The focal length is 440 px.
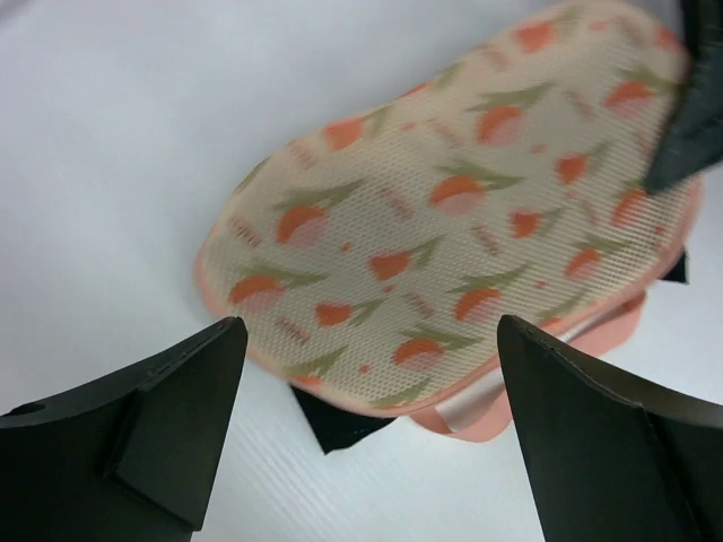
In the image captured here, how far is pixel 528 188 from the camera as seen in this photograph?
0.259 meters

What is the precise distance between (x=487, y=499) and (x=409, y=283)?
0.174 meters

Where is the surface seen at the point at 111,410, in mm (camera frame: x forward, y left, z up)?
(75, 44, -24)

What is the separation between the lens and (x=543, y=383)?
0.359 ft

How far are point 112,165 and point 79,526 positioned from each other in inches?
10.81

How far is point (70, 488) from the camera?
65 mm

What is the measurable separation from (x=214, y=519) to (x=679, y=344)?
1.165 ft

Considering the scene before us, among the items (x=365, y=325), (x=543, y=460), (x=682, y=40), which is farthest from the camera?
(x=682, y=40)

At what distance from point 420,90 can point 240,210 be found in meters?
0.126

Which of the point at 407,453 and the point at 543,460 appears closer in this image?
the point at 543,460

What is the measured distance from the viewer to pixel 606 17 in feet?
0.876

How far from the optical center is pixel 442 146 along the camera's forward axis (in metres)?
0.256

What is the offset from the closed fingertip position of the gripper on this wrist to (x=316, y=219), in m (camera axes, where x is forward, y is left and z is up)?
(0.101, 0.029, 0.049)

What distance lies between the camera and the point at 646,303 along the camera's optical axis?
0.321 metres

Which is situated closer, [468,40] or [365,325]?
[365,325]

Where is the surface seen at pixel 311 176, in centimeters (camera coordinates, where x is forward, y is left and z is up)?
(25.0, 3.2, 5.4)

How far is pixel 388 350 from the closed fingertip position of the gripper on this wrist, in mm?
116

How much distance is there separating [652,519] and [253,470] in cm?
27.6

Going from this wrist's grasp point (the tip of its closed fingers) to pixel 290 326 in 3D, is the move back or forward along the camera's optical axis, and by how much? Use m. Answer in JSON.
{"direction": "forward", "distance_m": 0.104}

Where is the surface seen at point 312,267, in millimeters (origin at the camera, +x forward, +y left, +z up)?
(250, 31, 3)

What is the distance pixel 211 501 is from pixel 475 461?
7.22 inches

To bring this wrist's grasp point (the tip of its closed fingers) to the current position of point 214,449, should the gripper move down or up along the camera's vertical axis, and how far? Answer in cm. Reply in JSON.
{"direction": "down", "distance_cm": 3.0}

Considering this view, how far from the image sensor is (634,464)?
0.072 meters

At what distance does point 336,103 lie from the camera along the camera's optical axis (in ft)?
0.989

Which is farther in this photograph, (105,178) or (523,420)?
(105,178)

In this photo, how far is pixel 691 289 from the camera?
0.324 metres

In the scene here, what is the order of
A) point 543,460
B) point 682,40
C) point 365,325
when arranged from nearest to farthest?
point 543,460 < point 365,325 < point 682,40
